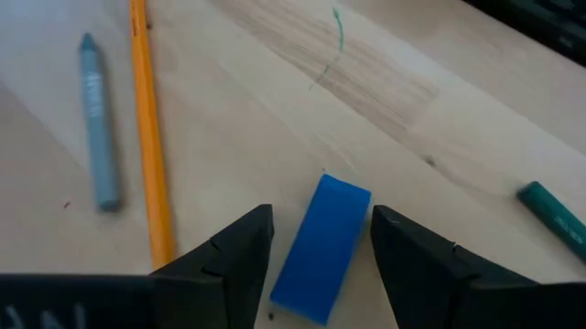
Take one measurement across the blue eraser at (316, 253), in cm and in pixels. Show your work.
Real size ~ 1.9 cm
Edges: (292, 243), (348, 266)
Apparent size = sqrt((348 - 292)**2 + (266 - 243)**2) = 61 px
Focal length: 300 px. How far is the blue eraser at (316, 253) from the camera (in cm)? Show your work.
Distance = focal length * real size / apparent size = 300 * 1.9 / 61 = 9.3 cm
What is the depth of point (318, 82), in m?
0.121
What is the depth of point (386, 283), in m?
0.090
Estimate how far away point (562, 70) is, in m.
0.125
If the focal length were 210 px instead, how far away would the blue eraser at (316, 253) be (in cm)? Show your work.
Distance = focal length * real size / apparent size = 210 * 1.9 / 61 = 6.5 cm
